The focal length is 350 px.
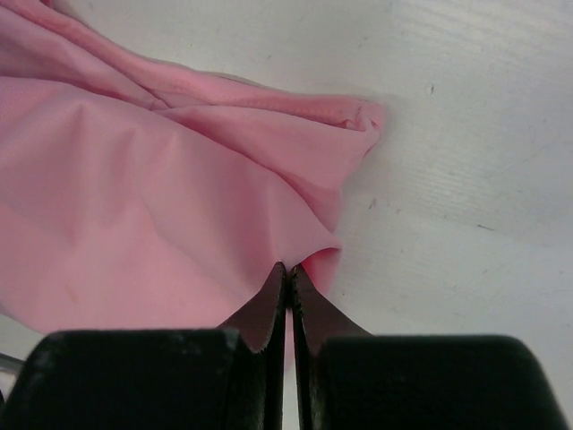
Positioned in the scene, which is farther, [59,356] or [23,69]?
[23,69]

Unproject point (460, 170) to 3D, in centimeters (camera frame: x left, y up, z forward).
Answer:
(-8.5, 2.5, 17.8)

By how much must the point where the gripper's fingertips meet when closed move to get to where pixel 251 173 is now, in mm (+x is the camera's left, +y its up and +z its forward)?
(19, 41, 21)

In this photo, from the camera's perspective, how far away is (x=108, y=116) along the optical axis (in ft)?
0.557

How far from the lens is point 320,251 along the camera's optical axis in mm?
154

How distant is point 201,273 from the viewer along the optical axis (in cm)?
19.0

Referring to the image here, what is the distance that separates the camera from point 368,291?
8.85 inches

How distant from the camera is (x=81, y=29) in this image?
17.6cm

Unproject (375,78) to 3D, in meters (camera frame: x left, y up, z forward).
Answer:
(-0.039, 0.067, 0.165)

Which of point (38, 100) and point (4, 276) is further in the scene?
point (4, 276)

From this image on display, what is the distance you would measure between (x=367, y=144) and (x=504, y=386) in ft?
0.479

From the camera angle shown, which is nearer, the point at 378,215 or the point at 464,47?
the point at 464,47

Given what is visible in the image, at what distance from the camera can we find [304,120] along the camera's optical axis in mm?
166

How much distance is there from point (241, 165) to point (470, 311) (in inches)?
6.53

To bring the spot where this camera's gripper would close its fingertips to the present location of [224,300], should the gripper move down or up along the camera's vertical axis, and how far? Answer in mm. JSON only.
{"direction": "down", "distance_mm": 27}

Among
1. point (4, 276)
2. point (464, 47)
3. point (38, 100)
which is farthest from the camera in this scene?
point (4, 276)

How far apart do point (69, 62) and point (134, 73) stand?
0.109 ft

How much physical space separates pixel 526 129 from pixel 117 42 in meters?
0.206

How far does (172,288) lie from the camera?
0.688 feet

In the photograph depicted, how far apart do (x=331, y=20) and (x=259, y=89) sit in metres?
0.046

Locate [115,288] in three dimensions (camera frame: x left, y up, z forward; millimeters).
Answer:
(113, -44, 223)

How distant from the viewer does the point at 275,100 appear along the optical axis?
0.570 ft

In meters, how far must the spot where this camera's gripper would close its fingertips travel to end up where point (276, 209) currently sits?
0.027

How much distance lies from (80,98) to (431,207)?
0.617 feet

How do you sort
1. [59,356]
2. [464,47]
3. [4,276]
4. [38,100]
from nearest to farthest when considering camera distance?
[59,356]
[464,47]
[38,100]
[4,276]

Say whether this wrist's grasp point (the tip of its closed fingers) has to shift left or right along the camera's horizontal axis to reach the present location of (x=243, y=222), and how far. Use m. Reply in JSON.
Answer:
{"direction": "left", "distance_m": 0.022}

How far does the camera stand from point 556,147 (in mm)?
165
